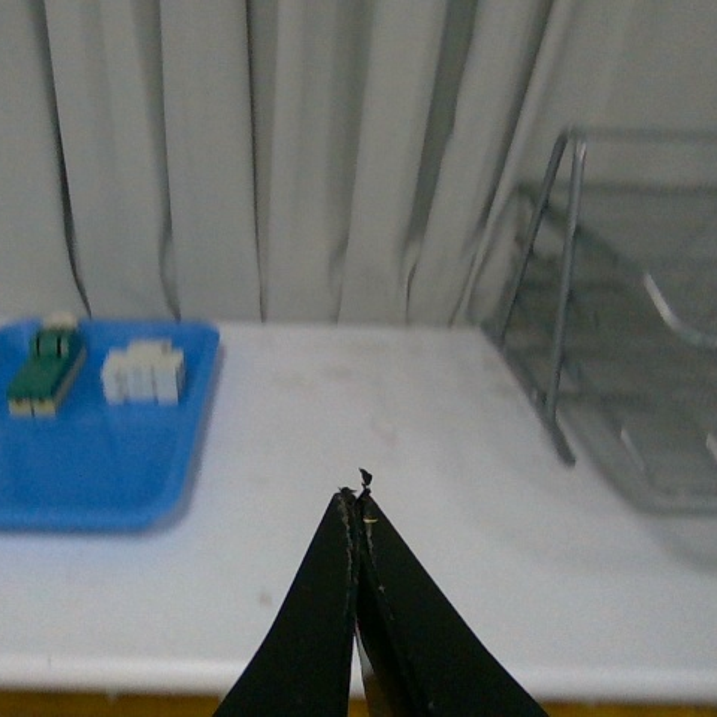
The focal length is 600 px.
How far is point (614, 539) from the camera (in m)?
0.45
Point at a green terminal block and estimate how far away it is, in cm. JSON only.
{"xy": [42, 381], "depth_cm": 58.2}
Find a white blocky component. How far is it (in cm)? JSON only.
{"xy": [142, 374], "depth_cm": 58.5}
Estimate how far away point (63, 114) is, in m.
0.61
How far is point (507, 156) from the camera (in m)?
0.64
